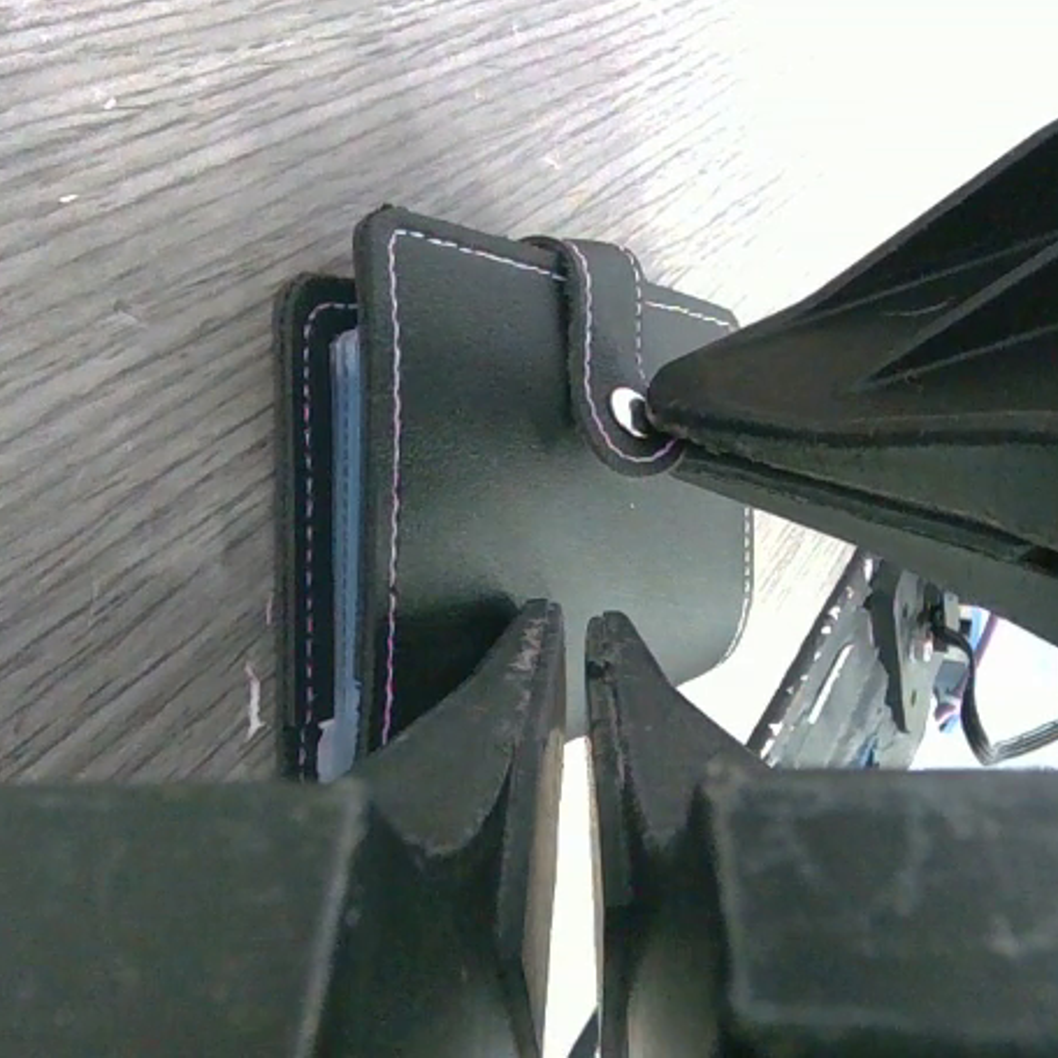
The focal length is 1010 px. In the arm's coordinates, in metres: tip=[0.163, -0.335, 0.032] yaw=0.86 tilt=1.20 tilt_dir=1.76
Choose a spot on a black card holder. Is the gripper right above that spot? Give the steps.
Black card holder: pixel (527, 506)
Going straight down, the gripper lands at: (570, 627)
Gap right in the picture ≈ -0.006 m
Gap up in the picture ≈ 0.019 m
Picture right, in the arm's axes = (cos(yaw), sin(yaw)) = (cos(0.86), sin(0.86)) = (0.652, 0.758)
Picture up, in the arm's axes = (-sin(yaw), cos(yaw)) = (-0.758, 0.652)
Move = gap right * picture right + gap up * picture up = -0.006 * (0.652, 0.758) + 0.019 * (-0.758, 0.652) = (-0.018, 0.008) m
Goal = tip + move = (0.163, -0.335) + (-0.018, 0.008) = (0.145, -0.327) m
Distance to move = sqrt((-0.018)^2 + 0.008^2) = 0.01970 m
Lined up (within 0.02 m)? 0.01970 < 0.02, so yes
